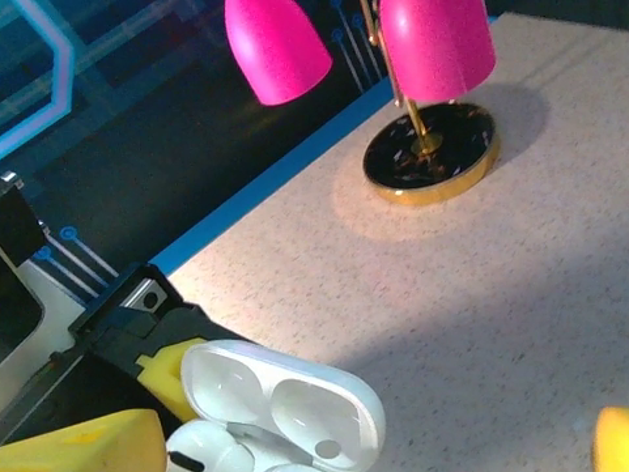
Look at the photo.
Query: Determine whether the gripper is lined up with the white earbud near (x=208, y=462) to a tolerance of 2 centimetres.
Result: No
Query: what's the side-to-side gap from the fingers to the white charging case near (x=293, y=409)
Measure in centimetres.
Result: Left by 1.9 centimetres
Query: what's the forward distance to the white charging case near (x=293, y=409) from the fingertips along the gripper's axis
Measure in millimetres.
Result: Approx. 22 millimetres
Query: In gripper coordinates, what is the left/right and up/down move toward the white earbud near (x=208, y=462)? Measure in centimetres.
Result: Left by 3.9 centimetres, down by 2.5 centimetres
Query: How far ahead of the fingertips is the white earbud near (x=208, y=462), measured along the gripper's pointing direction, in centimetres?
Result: Approx. 1.6 centimetres
